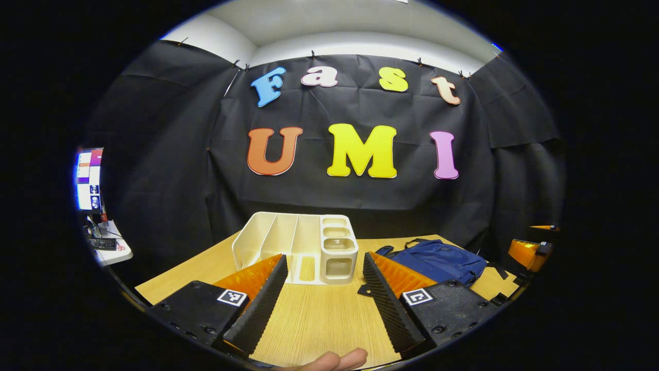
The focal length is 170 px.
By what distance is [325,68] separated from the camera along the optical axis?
0.76 metres

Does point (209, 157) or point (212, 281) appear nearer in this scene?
point (212, 281)

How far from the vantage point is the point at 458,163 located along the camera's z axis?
0.65 meters

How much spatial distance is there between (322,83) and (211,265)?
110.1 centimetres

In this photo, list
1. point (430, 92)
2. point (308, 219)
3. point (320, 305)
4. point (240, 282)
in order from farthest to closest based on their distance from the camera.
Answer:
point (430, 92) > point (308, 219) > point (320, 305) > point (240, 282)

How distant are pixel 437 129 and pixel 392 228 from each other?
647mm

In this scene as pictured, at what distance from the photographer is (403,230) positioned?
0.75 m

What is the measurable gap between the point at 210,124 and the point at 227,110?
0.15 m

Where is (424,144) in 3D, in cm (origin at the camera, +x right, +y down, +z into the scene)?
(49.2, -25.1, 70.0)

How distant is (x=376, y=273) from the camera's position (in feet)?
0.34

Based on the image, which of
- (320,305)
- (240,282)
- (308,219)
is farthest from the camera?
(308,219)

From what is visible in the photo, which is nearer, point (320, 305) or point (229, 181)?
point (320, 305)

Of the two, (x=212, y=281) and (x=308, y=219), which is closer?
(x=212, y=281)

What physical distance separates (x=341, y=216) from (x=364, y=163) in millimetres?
341

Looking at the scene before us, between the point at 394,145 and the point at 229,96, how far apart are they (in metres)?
1.07

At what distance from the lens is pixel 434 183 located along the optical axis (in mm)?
697

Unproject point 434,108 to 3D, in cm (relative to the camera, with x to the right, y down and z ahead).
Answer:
(60.5, -51.1, 67.0)

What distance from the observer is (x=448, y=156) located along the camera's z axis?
65.6 centimetres

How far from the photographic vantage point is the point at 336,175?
30.55 inches

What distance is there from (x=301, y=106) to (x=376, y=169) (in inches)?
21.69

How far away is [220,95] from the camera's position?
28.17 inches

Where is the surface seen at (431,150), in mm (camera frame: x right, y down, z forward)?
(525, -218, 690)

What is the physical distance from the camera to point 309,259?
1.725 ft
